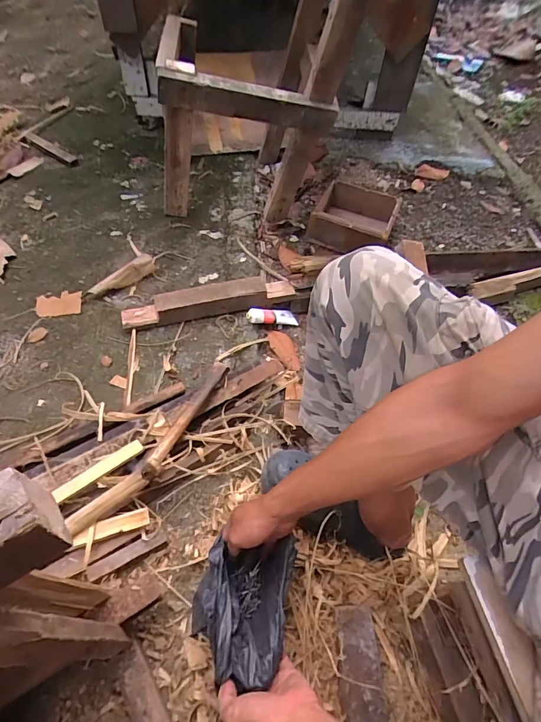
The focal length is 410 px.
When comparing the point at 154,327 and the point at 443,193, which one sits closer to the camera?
the point at 154,327

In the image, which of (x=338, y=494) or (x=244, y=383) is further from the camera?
(x=244, y=383)

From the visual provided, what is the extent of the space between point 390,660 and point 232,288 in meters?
0.753

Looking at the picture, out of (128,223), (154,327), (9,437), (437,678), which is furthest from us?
(128,223)

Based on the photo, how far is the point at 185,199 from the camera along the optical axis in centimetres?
110.9

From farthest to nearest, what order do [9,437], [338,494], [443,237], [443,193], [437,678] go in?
1. [443,193]
2. [443,237]
3. [9,437]
4. [437,678]
5. [338,494]

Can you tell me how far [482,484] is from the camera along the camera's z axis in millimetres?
399

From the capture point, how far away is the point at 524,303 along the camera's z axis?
1.163 metres

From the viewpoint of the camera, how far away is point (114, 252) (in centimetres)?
104.2

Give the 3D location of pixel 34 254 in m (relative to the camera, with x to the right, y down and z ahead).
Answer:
(-0.584, -0.263, 1.005)

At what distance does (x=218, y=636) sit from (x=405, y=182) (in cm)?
156.3

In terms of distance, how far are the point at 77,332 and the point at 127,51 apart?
855 millimetres

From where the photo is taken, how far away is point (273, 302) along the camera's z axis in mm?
994

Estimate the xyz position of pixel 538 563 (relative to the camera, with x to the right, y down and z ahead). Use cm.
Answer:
(25.5, 19.2, 38.5)

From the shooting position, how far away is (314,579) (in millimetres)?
643

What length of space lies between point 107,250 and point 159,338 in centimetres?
31.9

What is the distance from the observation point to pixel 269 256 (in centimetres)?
115.7

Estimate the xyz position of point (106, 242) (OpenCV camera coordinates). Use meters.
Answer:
(-0.425, -0.307, 1.052)

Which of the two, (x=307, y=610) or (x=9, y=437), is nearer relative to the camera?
(x=307, y=610)

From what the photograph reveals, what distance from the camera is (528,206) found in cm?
151.0

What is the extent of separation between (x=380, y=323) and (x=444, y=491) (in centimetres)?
20.6

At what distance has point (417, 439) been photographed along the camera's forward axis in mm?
368

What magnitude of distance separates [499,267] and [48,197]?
4.297 feet
